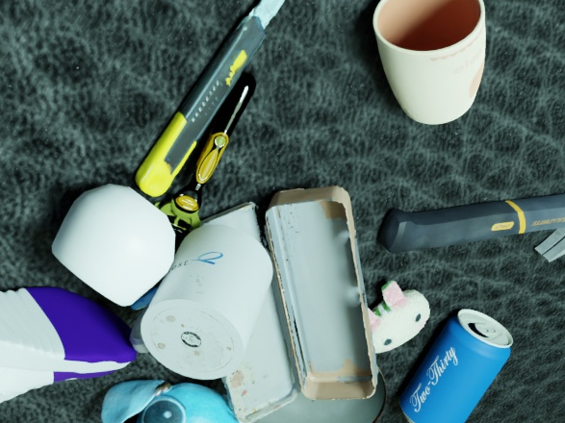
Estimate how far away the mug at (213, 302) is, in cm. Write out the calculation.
Opposite edges: (249, 235), (173, 372)
Physical size parallel to the image plane ≈ 12.9 cm
Size in pixels = sqrt((249 - 173)^2 + (372 - 235)^2) = 157 px
Focal length ≈ 880 px
Depth = focal length * physical size / size in pixels = 880 * 12.9 / 157 = 72.3 cm
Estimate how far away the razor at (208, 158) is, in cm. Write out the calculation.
Opposite edges: (256, 83), (168, 219)
Physical size parallel to the image plane ≈ 13.2 cm
Size in pixels = sqrt((256 - 168)^2 + (219 - 83)^2) = 162 px
Depth = focal length * physical size / size in pixels = 880 * 13.2 / 162 = 71.7 cm
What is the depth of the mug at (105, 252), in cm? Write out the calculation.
Opposite edges: (71, 204), (163, 277)
Physical size parallel to the image plane ≈ 9.3 cm
Size in pixels = sqrt((163 - 71)^2 + (277 - 204)^2) = 117 px
Depth = focal length * physical size / size in pixels = 880 * 9.3 / 117 = 69.9 cm
